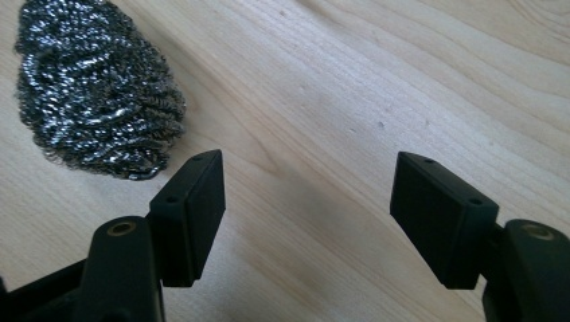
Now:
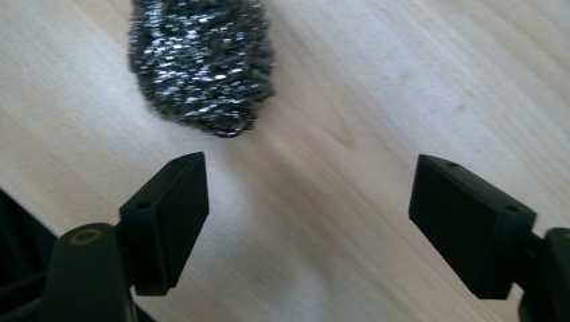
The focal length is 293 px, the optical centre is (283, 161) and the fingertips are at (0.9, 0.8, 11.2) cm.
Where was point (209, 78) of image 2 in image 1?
[94, 121]
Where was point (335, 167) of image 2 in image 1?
[265, 197]
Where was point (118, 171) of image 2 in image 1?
[45, 231]
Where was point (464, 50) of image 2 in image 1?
[372, 70]
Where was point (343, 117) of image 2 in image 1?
[266, 147]
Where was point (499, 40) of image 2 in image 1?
[404, 59]
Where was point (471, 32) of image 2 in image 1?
[376, 55]
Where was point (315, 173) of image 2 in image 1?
[246, 207]
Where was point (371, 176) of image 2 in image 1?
[304, 202]
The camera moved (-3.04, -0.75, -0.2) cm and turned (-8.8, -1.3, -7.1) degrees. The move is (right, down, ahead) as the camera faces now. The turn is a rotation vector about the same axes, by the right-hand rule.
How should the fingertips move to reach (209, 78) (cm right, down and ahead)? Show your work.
In image 1: (94, 121)
Lens distortion: small
With the camera's turn undone = (94, 121) rotated by (8.8, 1.3, 7.1) degrees = (105, 51)
Parallax in x = 105 - 209 = -104 px
Pixels from centre = 105 - 283 = -178 px
Depth = (focal length * move right - pixels from centre * move ahead) / parallax = (293 * (-3.04) - (-178) * (-0.2)) / (-104) = (-890.72 - 35.6) / (-104) = -926.32 / (-104) = 8.9 cm
Right of the camera = (x - centre x) * depth / focal length = (209 - 283) * 8.9 / 293 = -2.2 cm
Down from the camera = (y - centre y) * depth / focal length = (78 - 161) * 8.9 / 293 = -2.5 cm
Offset = (right, down, depth) - fingertips = (-2.2, -2.5, 8.9) - (0.9, 0.8, 11.2) = (-3.1, -3.3, -2.3) cm
If I closed now, would that point be between the fingertips? no
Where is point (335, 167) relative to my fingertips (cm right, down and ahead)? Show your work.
In image 1: (265, 197)
Lens distortion: small
With the camera's turn undone = (265, 197) rotated by (8.8, 1.3, 7.1) degrees = (270, 150)
Parallax in x = 270 - 335 = -65 px
Pixels from centre = 270 - 283 = -13 px
Depth = (focal length * move right - pixels from centre * move ahead) / parallax = (293 * (-3.04) - (-13) * (-0.2)) / (-65) = (-890.72 - 2.6) / (-65) = -893.32 / (-65) = 13.7 cm
Right of the camera = (x - centre x) * depth / focal length = (335 - 283) * 13.7 / 293 = 2.4 cm
Down from the camera = (y - centre y) * depth / focal length = (167 - 161) * 13.7 / 293 = 0.3 cm
Offset = (right, down, depth) - fingertips = (2.4, 0.3, 13.7) - (0.9, 0.8, 11.2) = (1.5, -0.5, 2.5) cm
If I closed now, would that point be between the fingertips? no
